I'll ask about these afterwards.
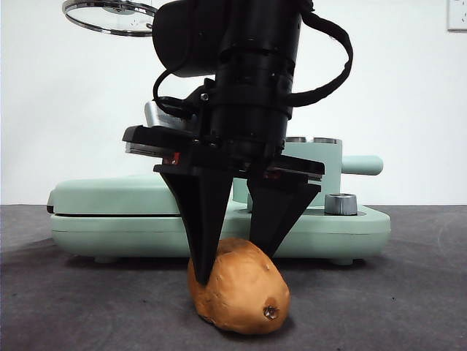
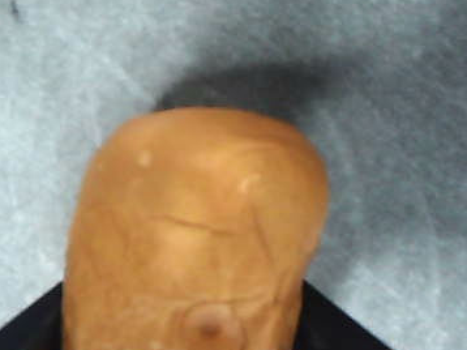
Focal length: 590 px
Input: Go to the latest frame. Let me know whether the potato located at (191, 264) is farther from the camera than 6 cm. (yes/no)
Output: yes
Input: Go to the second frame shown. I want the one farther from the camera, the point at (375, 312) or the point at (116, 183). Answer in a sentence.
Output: The point at (375, 312), it's more distant.
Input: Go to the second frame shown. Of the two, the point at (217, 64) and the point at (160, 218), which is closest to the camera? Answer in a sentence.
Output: The closer one is the point at (160, 218).
